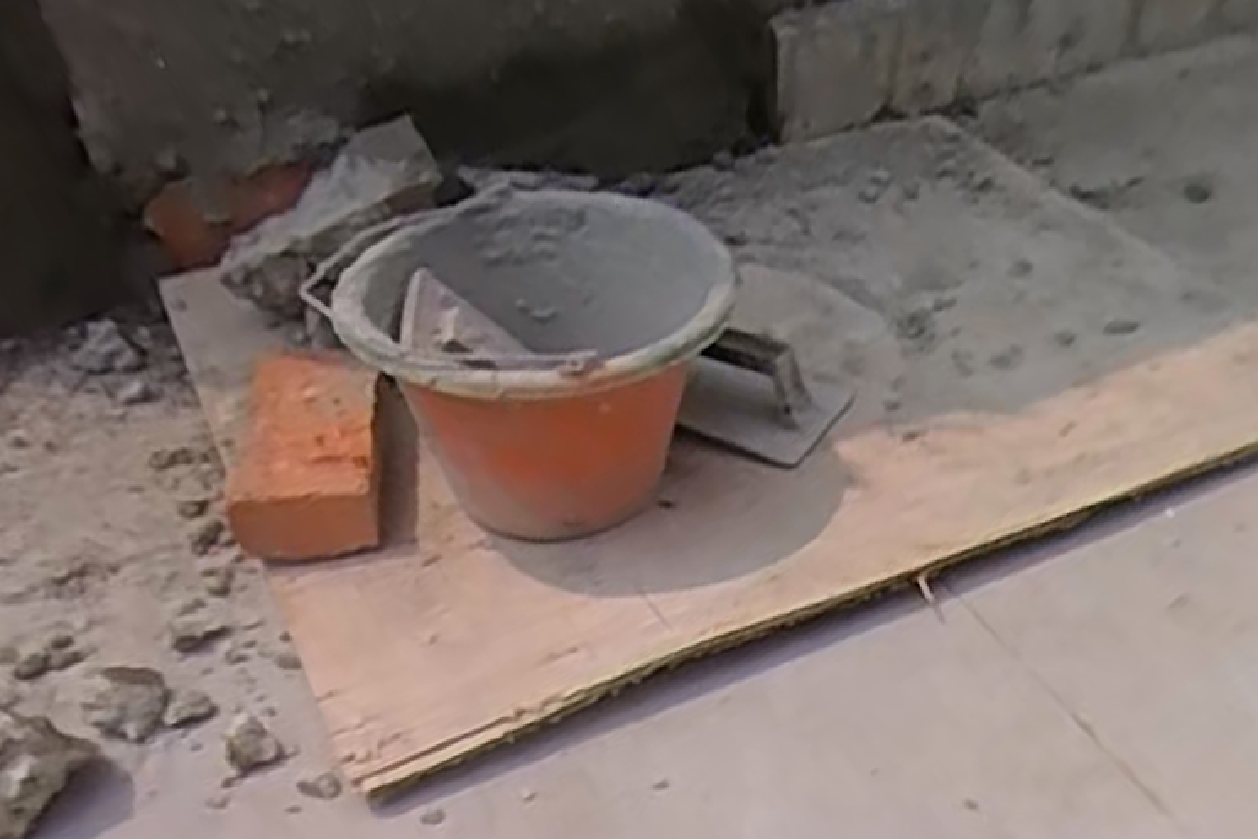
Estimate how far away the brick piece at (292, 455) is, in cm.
95.4
